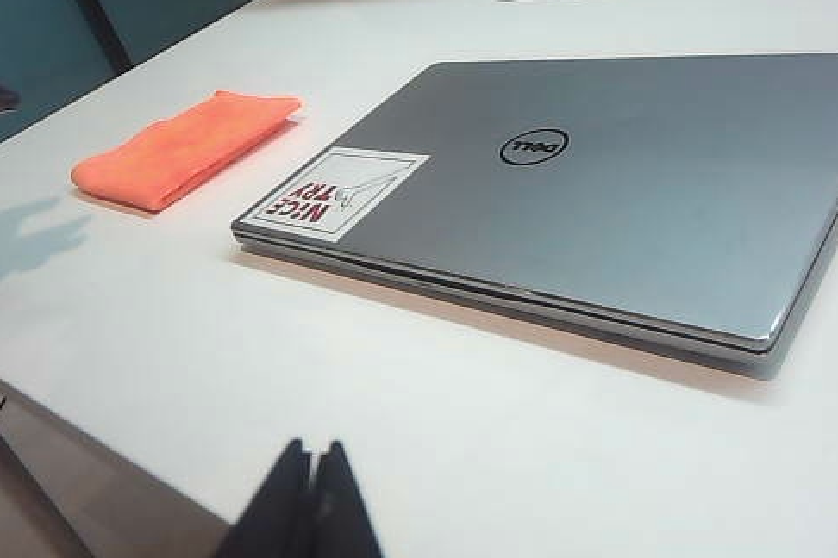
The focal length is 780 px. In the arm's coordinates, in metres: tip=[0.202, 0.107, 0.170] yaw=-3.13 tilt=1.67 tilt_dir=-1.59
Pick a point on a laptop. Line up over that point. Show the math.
Laptop: pixel (647, 202)
Where the gripper would land: below the image
Gap right in the image ~ 0.091 m
Gap up in the image ~ 0.257 m
Image right, in the arm's axes = (cos(yaw), sin(yaw)) = (cos(-3.13), sin(-3.13)) = (-1.000, -0.012)
Image up, in the arm's axes = (-sin(yaw), cos(yaw)) = (0.012, -1.000)
Move = gap right * image right + gap up * image up = 0.091 * (-1.000, -0.012) + 0.257 * (0.012, -1.000) = (-0.088, -0.258) m
Target = tip + move = (0.202, 0.107) + (-0.088, -0.258) = (0.114, -0.151) m
Length of the move = sqrt((-0.088)**2 + (-0.258)**2) = 0.273 m
Already lined up (within 0.02 m)? 0.273 >= 0.02, so no
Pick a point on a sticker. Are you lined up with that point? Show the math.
Sticker: pixel (330, 197)
Where the gripper would land: below the image
Gap right in the image ~ -0.075 m
Gap up in the image ~ 0.354 m
Image right, in the arm's axes = (cos(yaw), sin(yaw)) = (cos(-3.13), sin(-3.13)) = (-1.000, -0.012)
Image up, in the arm's axes = (-sin(yaw), cos(yaw)) = (0.012, -1.000)
Move = gap right * image right + gap up * image up = -0.075 * (-1.000, -0.012) + 0.354 * (0.012, -1.000) = (0.079, -0.353) m
Target = tip + move = (0.202, 0.107) + (0.079, -0.353) = (0.281, -0.246) m
Length of the move = sqrt(0.079**2 + (-0.353)**2) = 0.362 m
Lined up (within 0.02 m)? 0.362 >= 0.02, so no
